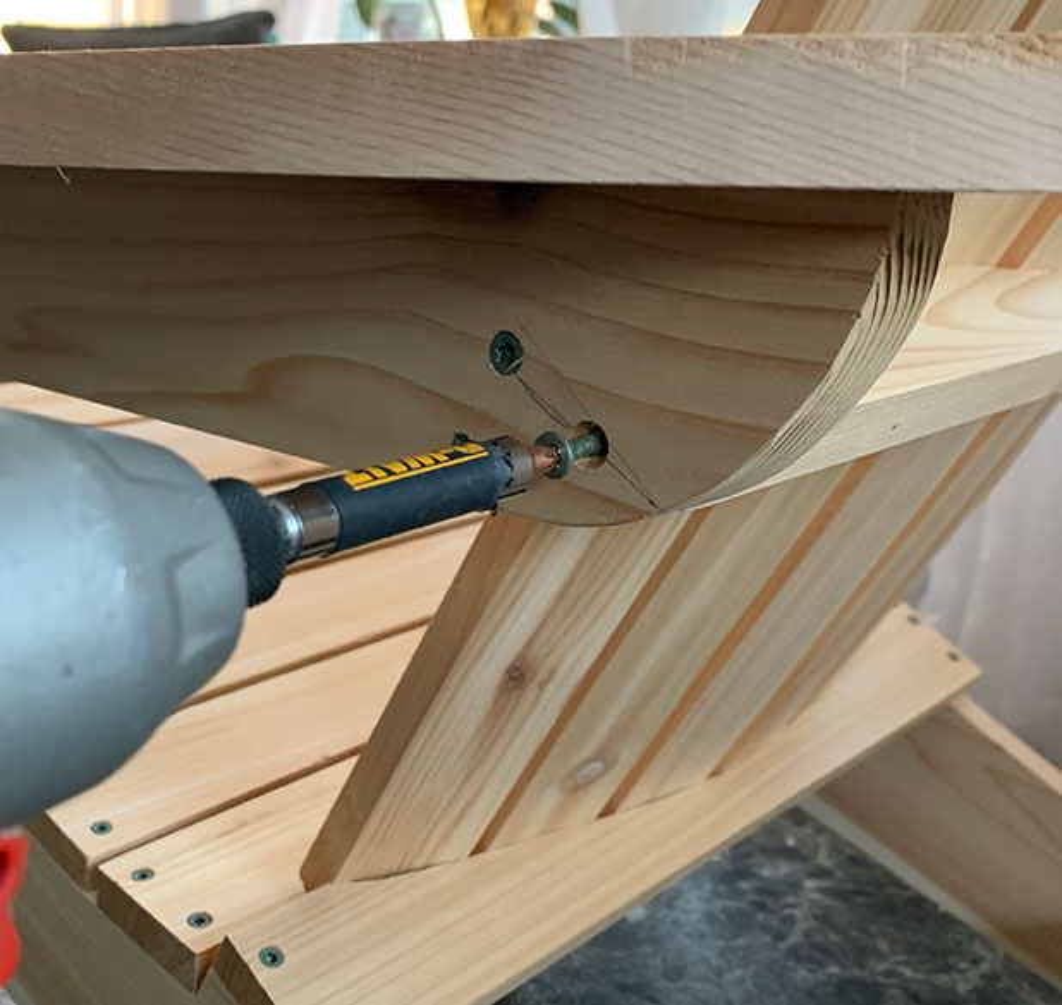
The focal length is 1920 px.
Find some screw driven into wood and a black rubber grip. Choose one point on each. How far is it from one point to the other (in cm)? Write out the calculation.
Screw driven into wood: pixel (573, 449), depth ≈ 47.1 cm
Black rubber grip: pixel (255, 536), depth ≈ 36.3 cm
Gap in the image plane ≈ 6.5 cm
Depth gap = 47.1 − 36.3 = 10.8 cm
Distance = √(gap in the image plane² + depth gap²) = √(6.5² + 10.8²) = 12.6 cm
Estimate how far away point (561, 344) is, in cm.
46.6
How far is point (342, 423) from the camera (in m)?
0.532
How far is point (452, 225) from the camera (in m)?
0.479
